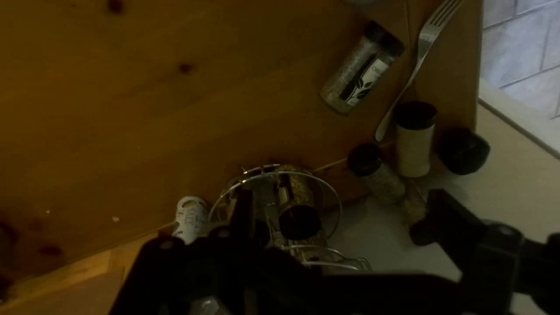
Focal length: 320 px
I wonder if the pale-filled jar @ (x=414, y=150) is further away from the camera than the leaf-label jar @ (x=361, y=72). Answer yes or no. yes
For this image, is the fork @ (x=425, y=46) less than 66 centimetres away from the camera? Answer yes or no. yes
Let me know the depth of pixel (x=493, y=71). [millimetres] 1477 millimetres
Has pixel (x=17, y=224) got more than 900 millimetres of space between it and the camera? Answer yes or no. no
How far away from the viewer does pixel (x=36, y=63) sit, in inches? 11.7 inches
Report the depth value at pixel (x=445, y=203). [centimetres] 14.2 centimetres
